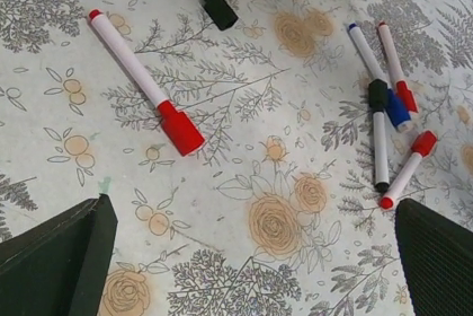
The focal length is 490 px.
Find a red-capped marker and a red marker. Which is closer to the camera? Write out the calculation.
Red-capped marker: pixel (178, 126), depth ≈ 28.8 cm
Red marker: pixel (398, 78), depth ≈ 44.9 cm
Compare the depths: 28.8 < 44.9
Closer: red-capped marker
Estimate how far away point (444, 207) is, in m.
0.41
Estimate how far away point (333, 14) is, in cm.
45.2
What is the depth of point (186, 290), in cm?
25.6
